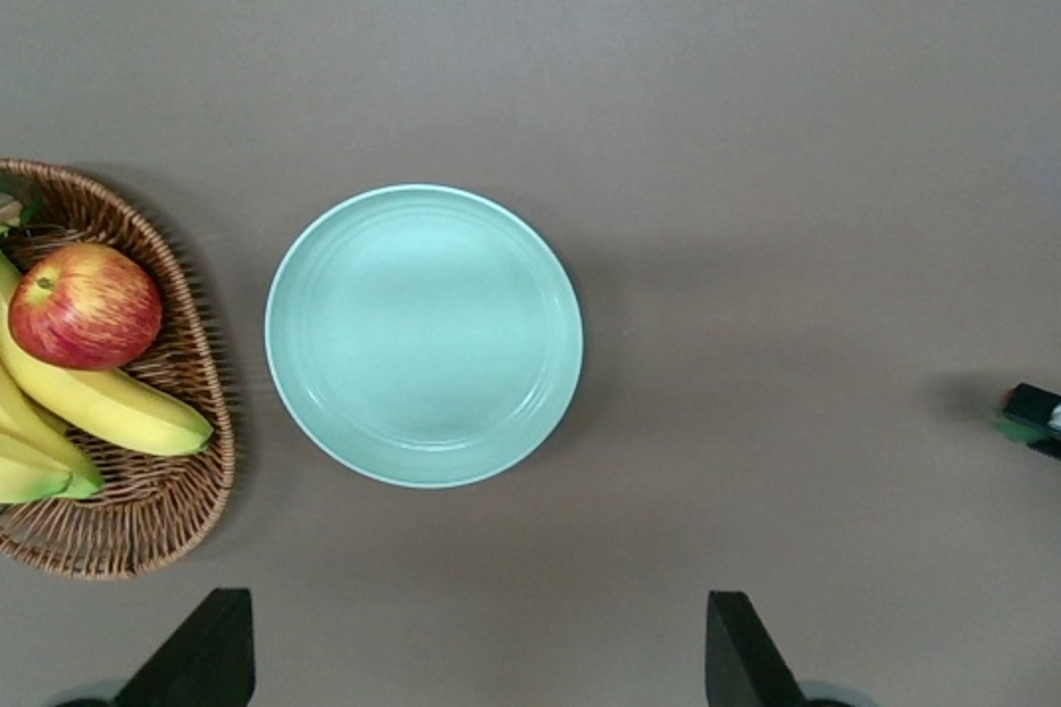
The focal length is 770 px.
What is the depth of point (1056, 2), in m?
0.45
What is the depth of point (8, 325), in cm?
43.2
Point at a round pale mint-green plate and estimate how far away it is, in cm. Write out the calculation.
Position in the image: (426, 317)
Edges: (266, 335), (580, 335)
Apparent size = 580 - 266 = 314 px
Real size ~ 19.7 cm
Distance = focal length * real size / apparent size = 770 * 19.7 / 314 = 48.3 cm
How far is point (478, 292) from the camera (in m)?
0.49
